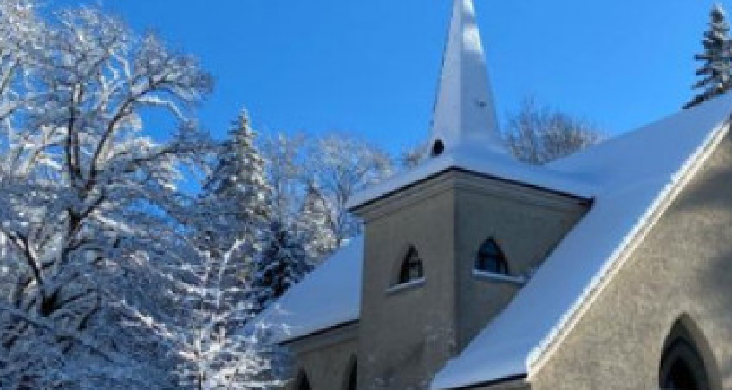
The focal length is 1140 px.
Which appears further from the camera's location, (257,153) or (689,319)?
(257,153)

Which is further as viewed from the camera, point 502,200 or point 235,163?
point 235,163

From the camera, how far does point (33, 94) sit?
800 inches

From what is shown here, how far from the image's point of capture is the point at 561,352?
744 inches

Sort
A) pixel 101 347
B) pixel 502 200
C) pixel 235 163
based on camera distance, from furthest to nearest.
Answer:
pixel 235 163, pixel 502 200, pixel 101 347

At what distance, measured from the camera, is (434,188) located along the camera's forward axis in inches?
873

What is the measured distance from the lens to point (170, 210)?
2017cm

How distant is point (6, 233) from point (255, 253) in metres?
24.7

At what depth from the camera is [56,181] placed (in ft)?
68.8

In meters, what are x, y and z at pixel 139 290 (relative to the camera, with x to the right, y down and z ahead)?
(-3.80, 1.61, 19.37)

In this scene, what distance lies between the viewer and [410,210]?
906 inches

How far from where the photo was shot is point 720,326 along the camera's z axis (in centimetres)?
2157

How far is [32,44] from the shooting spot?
2049 cm

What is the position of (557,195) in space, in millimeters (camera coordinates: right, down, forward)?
(3851, -2, 22782)

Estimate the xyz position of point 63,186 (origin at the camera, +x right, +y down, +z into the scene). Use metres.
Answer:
(-5.02, -0.14, 19.30)

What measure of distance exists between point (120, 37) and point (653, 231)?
10.2m

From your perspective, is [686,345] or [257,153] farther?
[257,153]

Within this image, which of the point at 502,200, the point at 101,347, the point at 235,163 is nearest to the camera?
the point at 101,347

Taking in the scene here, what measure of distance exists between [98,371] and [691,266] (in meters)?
11.1

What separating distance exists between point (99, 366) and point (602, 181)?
447 inches

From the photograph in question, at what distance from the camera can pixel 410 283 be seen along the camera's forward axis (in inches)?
884

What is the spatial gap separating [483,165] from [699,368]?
5964 mm

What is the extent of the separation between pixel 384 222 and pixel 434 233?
199 cm
